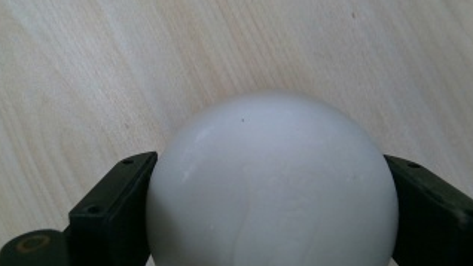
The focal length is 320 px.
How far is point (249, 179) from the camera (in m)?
0.072
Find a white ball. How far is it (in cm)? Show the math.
Pixel: (271, 211)
Edges: (147, 208), (396, 208)
Size in pixels = 396 - 147 = 249 px
Real size ≈ 6.1 cm
Distance from the camera = focal length × real size / size in pixels = 320 × 6.1 / 249 = 7.8 cm
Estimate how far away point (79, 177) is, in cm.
12.9
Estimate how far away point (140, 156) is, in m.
0.092
